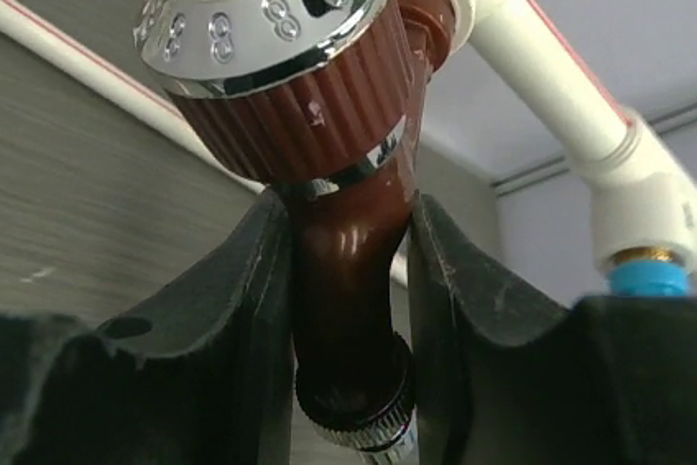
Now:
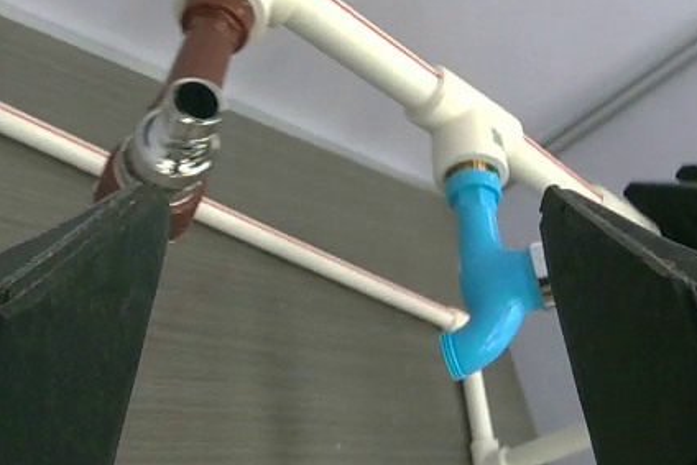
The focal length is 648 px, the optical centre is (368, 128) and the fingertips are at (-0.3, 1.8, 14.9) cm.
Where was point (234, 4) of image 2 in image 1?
[434, 8]
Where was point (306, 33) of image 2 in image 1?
[490, 48]
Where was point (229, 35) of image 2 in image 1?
[425, 56]
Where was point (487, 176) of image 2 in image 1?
[675, 272]
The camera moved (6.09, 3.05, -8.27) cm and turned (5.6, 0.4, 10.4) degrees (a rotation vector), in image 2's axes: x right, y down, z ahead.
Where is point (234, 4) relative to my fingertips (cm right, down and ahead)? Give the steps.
Match in image 1: (434, 8)
Lens distortion: small
Without the rotation = (434, 8) rotated by (-5.6, -0.4, -10.4) degrees = (412, 63)
Disparity in x = 412 − 234 = 178 px
Pixels from centre = 412 − 368 = 44 px
Depth = (focal length × move right − pixels from centre × move ahead) / disparity = (648 × 6.09 − 44 × (-8.27)) / 178 = (3946.32 − (-363.88)) / 178 = 4310.2 / 178 = 24.2 cm
Right of the camera = (x − centre x) × depth / focal length = (234 − 368) × 24.2 / 648 = -5.0 cm
Down from the camera = (y − centre y) × depth / focal length = (4 − 128) × 24.2 / 648 = -4.6 cm
Offset = (right, down, depth) − fingertips = (-5.0, -4.6, 24.2) − (-0.3, 1.8, 14.9) = (-4.7, -6.4, 9.3) cm
Would closing now pinch that exact spot? no
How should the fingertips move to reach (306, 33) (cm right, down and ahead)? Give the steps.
Match in image 1: (490, 48)
Lens distortion: small
Without the rotation = (490, 48) rotated by (-5.6, -0.4, -10.4) degrees = (474, 91)
Disparity in x = 474 − 306 = 168 px
Pixels from centre = 474 − 368 = 106 px
Depth = (focal length × move right − pixels from centre × move ahead) / disparity = (648 × 6.09 − 106 × (-8.27)) / 168 = (3946.32 − (-876.62)) / 168 = 4822.94 / 168 = 28.7 cm
Right of the camera = (x − centre x) × depth / focal length = (306 − 368) × 28.7 / 648 = -2.7 cm
Down from the camera = (y − centre y) × depth / focal length = (33 − 128) × 28.7 / 648 = -4.2 cm
Offset = (right, down, depth) − fingertips = (-2.7, -4.2, 28.7) − (-0.3, 1.8, 14.9) = (-2.4, -6.0, 13.8) cm
Would closing now pinch that exact spot? no
